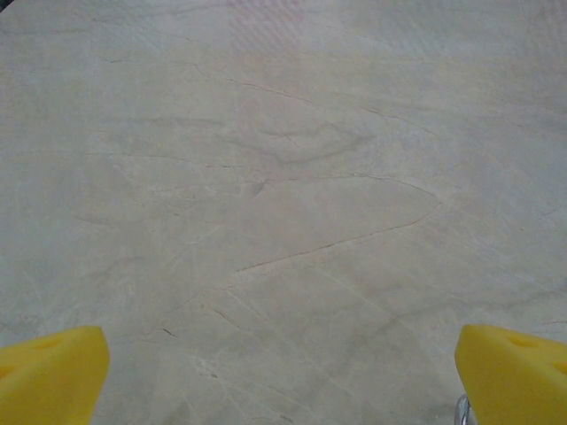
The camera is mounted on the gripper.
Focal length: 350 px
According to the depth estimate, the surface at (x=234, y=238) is 18 centimetres from the camera.
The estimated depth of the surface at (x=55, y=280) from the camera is 16 centimetres.
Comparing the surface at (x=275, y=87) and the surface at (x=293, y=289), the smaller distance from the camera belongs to the surface at (x=293, y=289).
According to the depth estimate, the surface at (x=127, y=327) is 15 centimetres from the camera.
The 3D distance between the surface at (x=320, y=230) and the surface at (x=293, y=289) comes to 4 centimetres.
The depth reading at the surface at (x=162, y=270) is 17 centimetres.
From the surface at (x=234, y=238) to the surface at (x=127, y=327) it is 6 centimetres.
